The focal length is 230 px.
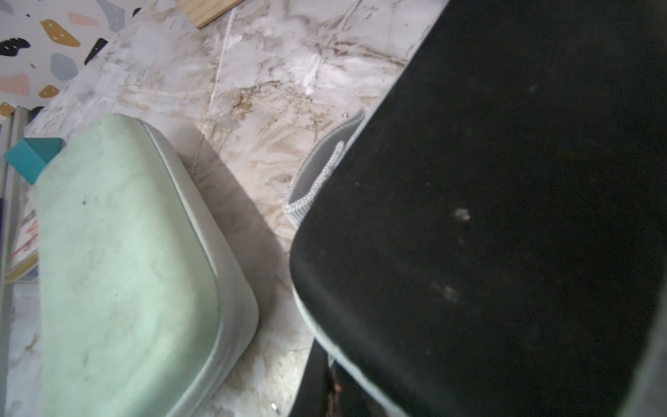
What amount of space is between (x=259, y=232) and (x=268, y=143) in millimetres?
57

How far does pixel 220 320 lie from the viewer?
0.086 metres

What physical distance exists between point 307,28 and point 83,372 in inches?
8.75

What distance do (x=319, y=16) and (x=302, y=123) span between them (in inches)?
3.76

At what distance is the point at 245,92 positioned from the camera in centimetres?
18.2

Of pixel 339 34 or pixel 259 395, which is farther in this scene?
pixel 339 34

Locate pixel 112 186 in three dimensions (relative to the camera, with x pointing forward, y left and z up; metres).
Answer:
(0.122, 0.113, 0.010)

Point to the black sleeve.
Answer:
(504,180)

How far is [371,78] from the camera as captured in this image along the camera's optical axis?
143 millimetres

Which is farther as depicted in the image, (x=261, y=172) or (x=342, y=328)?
(x=261, y=172)

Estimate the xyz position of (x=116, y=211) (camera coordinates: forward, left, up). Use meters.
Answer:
(0.114, 0.103, -0.002)

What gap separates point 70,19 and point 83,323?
0.515 m

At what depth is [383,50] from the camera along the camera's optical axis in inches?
5.78

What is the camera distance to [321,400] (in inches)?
2.43

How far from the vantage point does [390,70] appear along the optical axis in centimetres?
13.9

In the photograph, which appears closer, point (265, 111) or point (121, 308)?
point (121, 308)

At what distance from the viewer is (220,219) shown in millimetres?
146

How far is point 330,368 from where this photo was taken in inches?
2.81
